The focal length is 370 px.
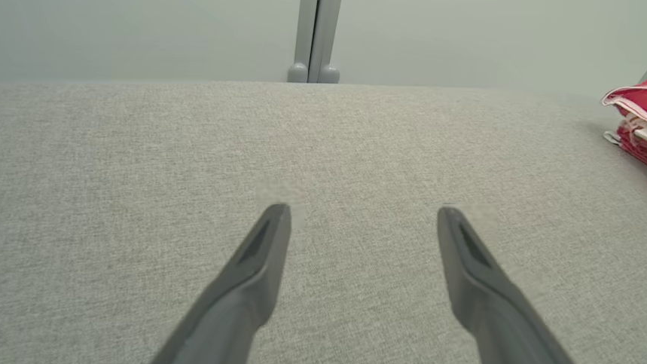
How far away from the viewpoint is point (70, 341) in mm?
151

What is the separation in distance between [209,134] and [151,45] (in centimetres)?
44.8

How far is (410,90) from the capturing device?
0.434m

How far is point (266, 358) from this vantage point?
0.517 feet

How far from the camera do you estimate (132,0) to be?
1.908 ft

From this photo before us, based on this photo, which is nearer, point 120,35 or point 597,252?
point 597,252

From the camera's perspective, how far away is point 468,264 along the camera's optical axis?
7.7 cm

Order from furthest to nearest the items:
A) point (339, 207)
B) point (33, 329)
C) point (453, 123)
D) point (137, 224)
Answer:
point (453, 123), point (339, 207), point (137, 224), point (33, 329)

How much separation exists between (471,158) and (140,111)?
26.9 cm

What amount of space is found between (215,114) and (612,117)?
52.1 cm

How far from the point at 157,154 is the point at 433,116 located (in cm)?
25.4

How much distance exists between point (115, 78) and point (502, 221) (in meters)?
0.651

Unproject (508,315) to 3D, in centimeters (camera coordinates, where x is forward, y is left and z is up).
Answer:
(6.5, -3.5, -2.5)

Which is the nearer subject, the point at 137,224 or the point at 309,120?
the point at 137,224

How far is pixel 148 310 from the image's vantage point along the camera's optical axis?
0.166 meters

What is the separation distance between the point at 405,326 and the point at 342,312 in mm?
33

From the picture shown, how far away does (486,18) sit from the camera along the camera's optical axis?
76.6 cm

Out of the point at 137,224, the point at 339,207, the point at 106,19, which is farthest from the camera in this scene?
the point at 106,19

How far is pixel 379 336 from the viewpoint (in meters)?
0.172

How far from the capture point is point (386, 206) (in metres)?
0.242

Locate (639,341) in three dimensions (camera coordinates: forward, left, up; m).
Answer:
(0.194, -0.188, -0.095)

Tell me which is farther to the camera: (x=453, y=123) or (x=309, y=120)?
(x=453, y=123)

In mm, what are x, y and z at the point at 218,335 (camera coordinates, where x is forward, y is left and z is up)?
(69, 20, -29)
